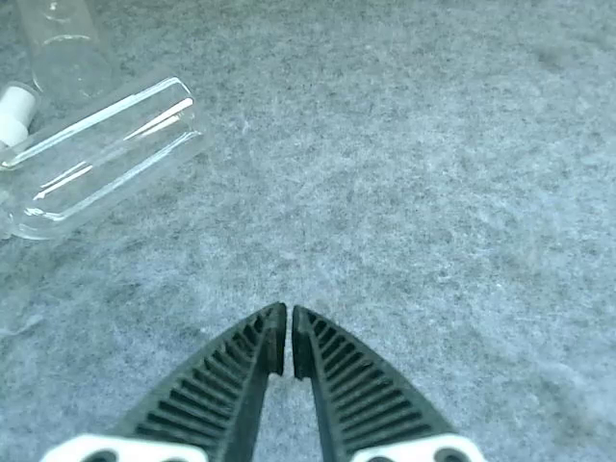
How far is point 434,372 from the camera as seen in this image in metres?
0.162

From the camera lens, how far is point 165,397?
8.6cm

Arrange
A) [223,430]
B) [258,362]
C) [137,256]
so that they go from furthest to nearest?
[137,256] > [258,362] > [223,430]

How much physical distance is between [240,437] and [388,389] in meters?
0.032

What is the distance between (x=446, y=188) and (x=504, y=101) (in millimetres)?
65

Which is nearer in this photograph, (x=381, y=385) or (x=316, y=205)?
(x=381, y=385)

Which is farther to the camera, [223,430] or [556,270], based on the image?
[556,270]

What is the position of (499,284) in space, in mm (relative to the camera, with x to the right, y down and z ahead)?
(74, 22, 178)

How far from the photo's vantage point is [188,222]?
0.199m

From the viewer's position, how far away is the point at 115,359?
170 mm

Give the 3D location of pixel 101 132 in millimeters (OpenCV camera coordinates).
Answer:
(-114, -52, 228)

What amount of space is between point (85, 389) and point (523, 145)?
219 mm

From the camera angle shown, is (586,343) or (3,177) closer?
(586,343)

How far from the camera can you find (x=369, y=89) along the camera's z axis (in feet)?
0.771

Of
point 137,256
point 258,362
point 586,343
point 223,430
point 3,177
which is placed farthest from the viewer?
point 3,177

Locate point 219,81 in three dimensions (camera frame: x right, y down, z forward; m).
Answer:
(-0.056, -0.084, 0.243)

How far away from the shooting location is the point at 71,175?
0.215 meters

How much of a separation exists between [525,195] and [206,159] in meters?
0.152

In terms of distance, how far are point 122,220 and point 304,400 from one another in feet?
0.382

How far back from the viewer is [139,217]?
0.662ft

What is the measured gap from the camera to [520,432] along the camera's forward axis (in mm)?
152

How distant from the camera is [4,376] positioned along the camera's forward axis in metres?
0.169

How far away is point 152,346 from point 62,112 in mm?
148
